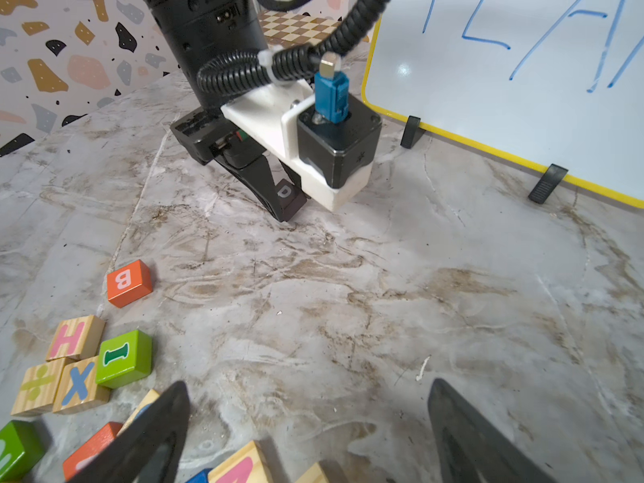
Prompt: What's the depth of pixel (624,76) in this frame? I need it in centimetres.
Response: It's about 21.0 cm away.

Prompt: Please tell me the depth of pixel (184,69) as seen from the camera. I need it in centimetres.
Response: 15.9 cm.

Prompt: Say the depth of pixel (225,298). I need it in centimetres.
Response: I'd say 23.0 cm.

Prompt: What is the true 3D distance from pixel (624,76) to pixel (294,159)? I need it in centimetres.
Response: About 25.8 cm apart.

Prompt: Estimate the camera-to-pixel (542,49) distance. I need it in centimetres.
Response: 23.3 cm or so.

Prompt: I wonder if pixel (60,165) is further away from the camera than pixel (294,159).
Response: yes

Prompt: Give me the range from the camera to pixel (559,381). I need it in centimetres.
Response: 17.8 cm, roughly.

